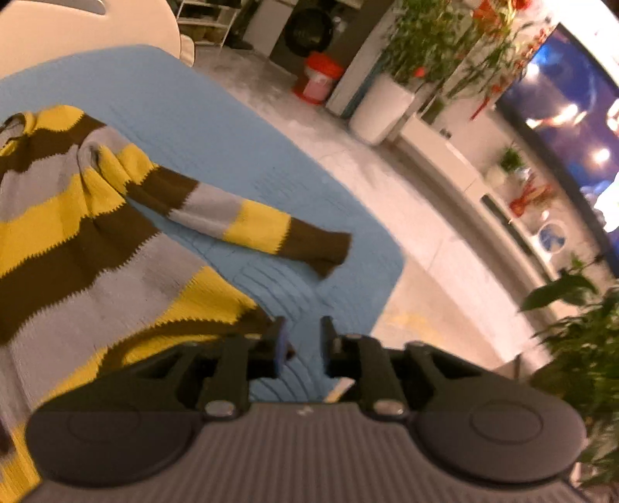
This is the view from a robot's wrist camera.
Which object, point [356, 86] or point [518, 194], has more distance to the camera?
point [518, 194]
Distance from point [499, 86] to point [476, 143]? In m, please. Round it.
0.7
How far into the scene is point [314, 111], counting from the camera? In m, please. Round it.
2.1
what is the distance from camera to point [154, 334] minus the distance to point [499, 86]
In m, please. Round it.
-1.8
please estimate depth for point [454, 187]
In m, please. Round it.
2.3
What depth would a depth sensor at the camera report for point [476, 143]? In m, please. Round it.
2.4
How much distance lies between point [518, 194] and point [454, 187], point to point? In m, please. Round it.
0.8
